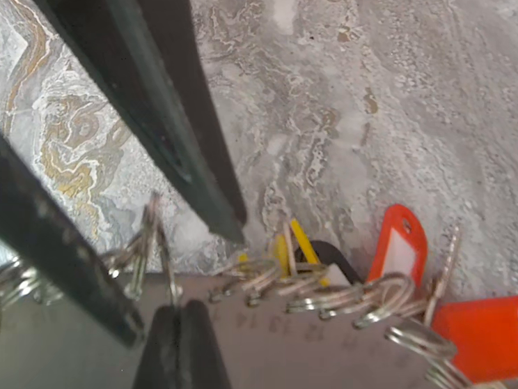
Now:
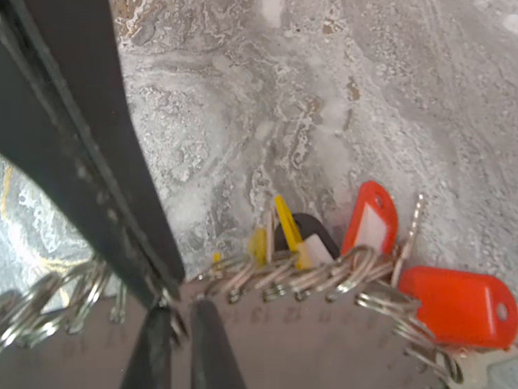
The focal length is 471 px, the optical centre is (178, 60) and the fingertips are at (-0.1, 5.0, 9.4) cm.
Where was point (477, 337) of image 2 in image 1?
[510, 367]
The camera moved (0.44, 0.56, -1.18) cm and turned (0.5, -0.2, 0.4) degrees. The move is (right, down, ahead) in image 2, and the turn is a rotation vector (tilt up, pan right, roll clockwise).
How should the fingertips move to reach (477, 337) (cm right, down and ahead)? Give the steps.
In image 1: (510, 367)
Lens distortion: small
With the camera's turn undone = (510, 367) rotated by (-0.5, 0.2, -0.4) degrees = (517, 371)
Shift in x = 517 − 477 = 40 px
Pixels from centre = 517 − 178 = 339 px
Depth = (focal length × move right − pixels from centre × move ahead) ÷ shift = (471 × 0.44 − 339 × (-1.18)) ÷ 40 = (207.24 − (-400.02)) ÷ 40 = 607.26 ÷ 40 = 15.2 cm
Right of the camera ≈ 9.7 cm
Down from the camera ≈ 8.4 cm
From the fingertips = (right, down, depth) − fingertips = (9.7, 8.4, 15.2) − (-0.1, 5.0, 9.4) = (9.8, 3.4, 5.8) cm
Between the fingers? no
